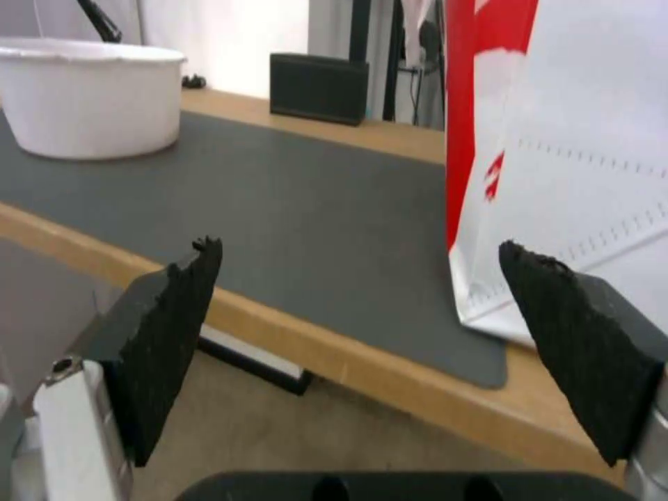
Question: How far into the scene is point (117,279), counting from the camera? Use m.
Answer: 0.310 m

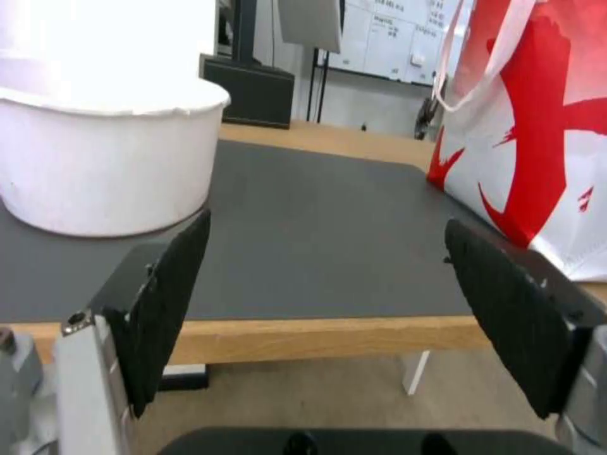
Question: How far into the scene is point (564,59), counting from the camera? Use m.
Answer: 0.331 m

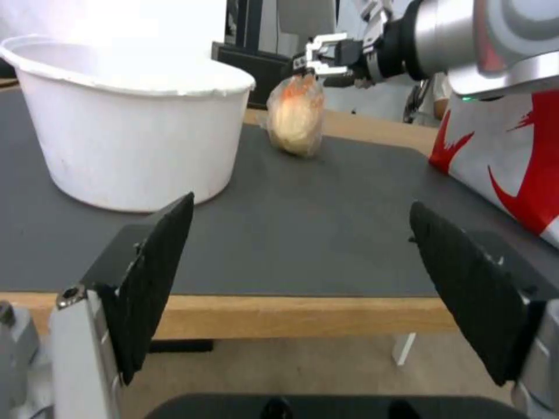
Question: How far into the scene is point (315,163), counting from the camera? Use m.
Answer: 0.458 m

